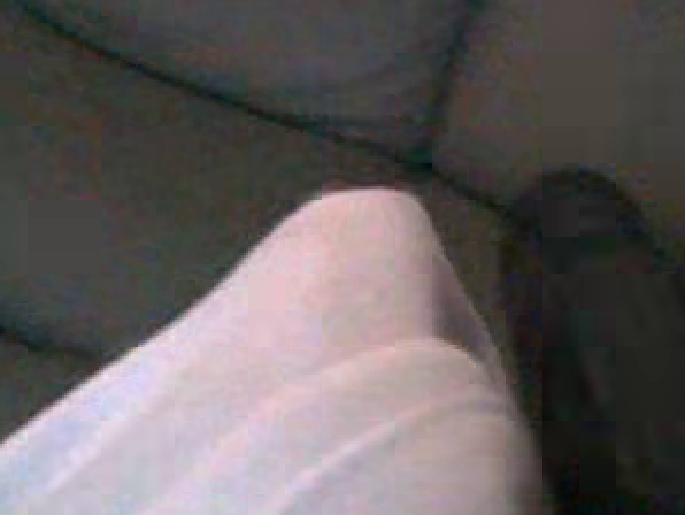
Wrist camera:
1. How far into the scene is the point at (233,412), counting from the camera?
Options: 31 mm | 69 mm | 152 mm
69 mm
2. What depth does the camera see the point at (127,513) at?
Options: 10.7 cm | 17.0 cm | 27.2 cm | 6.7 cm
6.7 cm
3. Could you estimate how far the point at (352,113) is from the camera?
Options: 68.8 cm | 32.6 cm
68.8 cm
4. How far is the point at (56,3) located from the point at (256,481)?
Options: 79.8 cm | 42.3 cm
79.8 cm
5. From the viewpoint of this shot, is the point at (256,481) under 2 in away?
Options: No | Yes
No
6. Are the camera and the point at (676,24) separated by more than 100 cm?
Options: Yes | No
No
